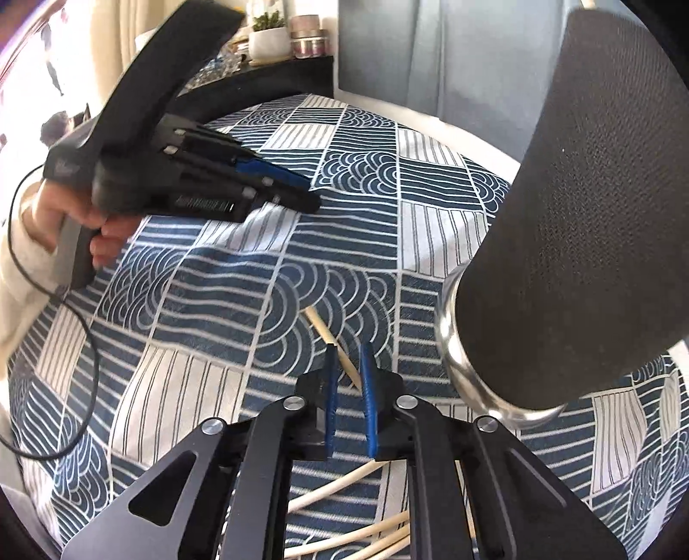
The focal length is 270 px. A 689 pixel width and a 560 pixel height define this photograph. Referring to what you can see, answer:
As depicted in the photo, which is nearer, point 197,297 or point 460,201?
point 197,297

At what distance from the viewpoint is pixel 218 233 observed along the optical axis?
18.1cm

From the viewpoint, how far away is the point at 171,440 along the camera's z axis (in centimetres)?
10.0

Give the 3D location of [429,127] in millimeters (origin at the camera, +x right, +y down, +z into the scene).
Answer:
(125, -232, 323)

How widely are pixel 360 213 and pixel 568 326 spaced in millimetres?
159

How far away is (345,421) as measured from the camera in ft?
0.373

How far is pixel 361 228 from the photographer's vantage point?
184 mm

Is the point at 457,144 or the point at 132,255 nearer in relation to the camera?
the point at 132,255

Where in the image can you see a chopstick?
[329,340]

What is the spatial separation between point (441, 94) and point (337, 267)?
1.047ft

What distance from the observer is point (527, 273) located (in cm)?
7.5

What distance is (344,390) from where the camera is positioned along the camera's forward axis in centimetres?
12.3

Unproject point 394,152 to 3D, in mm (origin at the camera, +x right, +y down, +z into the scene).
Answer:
(52, -140, 247)

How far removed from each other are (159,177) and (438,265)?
0.551 feet

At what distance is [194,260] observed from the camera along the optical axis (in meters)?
0.167

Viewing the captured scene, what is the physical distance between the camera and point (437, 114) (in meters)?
0.313

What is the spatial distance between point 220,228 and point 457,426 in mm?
194

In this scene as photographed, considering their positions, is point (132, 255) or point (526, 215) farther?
point (132, 255)
